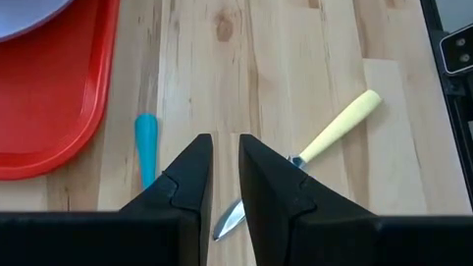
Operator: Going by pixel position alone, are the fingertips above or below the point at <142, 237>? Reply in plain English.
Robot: The fingertips appear above the point at <142, 237> in the picture.
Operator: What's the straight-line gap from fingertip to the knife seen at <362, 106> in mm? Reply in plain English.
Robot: The separation between the fingertips and the knife seen at <362, 106> measures 251 millimetres.
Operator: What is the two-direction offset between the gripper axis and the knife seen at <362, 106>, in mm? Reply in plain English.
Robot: Aligning the claw with the knife seen at <362, 106> in the gripper frame takes 149 millimetres right and 60 millimetres down.
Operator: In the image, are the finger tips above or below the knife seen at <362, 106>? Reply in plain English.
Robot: The finger tips appear below the knife seen at <362, 106> in the image.
